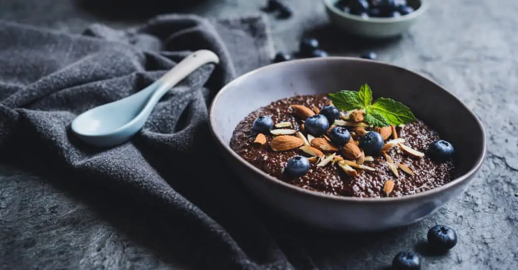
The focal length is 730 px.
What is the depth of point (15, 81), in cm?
50.4
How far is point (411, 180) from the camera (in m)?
0.40
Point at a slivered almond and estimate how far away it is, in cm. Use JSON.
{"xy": [350, 123], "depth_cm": 43.9}
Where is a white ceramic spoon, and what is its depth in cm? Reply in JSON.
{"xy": [133, 106], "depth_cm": 48.4}
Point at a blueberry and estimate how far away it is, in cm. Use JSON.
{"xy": [441, 237], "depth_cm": 39.6}
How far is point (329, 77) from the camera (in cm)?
49.3
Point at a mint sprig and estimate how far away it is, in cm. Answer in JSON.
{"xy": [375, 109], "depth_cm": 43.8}
